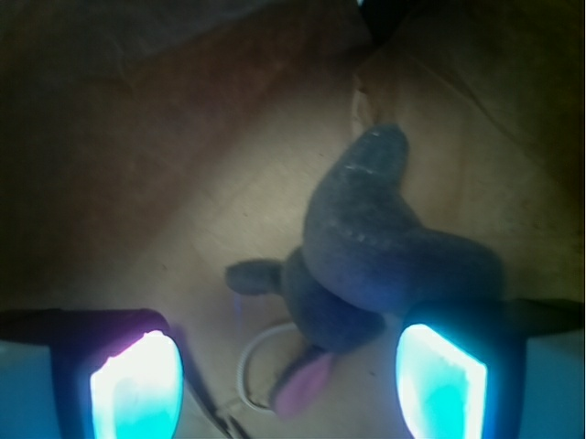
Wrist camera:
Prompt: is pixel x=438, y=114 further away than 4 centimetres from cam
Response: yes

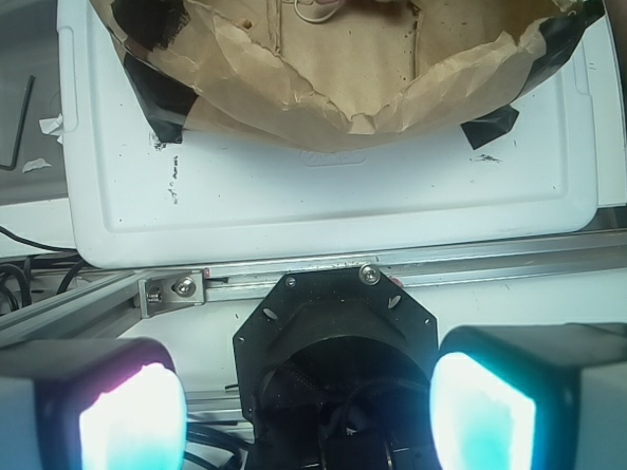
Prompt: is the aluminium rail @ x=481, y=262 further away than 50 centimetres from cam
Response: no

